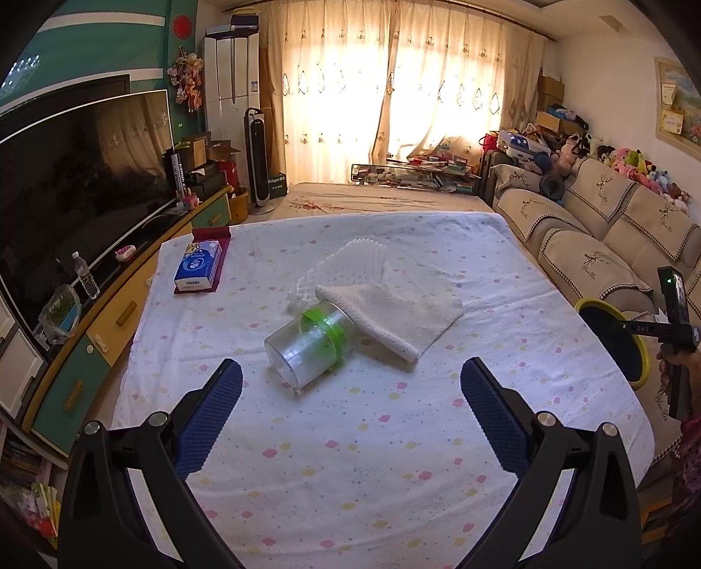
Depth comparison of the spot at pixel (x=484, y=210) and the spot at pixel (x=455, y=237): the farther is the spot at pixel (x=484, y=210).
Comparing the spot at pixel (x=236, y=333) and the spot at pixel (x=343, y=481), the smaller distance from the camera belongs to the spot at pixel (x=343, y=481).
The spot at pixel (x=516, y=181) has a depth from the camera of 171.6 cm.
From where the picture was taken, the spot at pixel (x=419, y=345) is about 26.2 cm away.
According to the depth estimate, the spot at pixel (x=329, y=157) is 253.4 cm from the camera.
